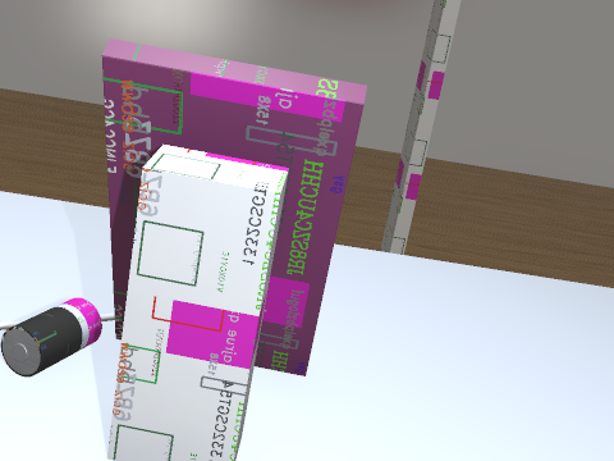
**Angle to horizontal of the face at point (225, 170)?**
about 0°

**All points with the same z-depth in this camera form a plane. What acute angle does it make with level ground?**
about 71°

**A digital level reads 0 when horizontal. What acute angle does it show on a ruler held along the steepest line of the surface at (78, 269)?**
about 0°

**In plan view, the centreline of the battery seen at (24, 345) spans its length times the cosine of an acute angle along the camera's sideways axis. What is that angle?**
about 65°

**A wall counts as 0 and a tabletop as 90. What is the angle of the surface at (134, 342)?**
about 0°

